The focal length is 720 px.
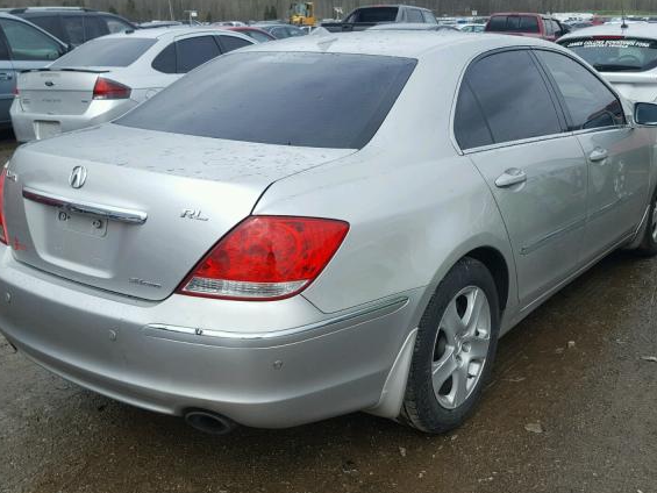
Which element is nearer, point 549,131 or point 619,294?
point 549,131

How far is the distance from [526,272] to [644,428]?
81cm

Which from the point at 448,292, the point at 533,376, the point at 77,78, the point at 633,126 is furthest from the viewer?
the point at 77,78

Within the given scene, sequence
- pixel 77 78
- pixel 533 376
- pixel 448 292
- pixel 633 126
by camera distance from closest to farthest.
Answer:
1. pixel 448 292
2. pixel 533 376
3. pixel 633 126
4. pixel 77 78

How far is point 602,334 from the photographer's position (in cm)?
390

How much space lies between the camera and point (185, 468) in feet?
8.95

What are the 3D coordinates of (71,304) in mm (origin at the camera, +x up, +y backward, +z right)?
(-192, -2387, -857)

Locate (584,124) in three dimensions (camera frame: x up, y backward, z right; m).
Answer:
(0.65, -3.86, 1.37)

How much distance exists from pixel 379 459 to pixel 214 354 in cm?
98

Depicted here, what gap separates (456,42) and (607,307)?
1.96m

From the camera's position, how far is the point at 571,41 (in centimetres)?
778

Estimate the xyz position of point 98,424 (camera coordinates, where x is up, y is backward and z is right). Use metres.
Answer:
(-0.75, -3.01, -0.97)

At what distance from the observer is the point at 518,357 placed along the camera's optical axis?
12.0 ft

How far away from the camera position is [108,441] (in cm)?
289

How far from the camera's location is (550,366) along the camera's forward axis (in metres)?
3.53

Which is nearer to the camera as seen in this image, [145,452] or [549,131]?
[145,452]

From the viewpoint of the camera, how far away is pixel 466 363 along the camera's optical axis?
297 cm

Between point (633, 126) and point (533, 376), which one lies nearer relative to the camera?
point (533, 376)

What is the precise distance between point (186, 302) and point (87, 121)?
570cm

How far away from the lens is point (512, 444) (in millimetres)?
2855

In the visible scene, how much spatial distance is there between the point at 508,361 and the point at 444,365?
36.3 inches

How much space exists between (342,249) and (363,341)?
1.06ft

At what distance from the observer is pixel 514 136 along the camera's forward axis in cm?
326
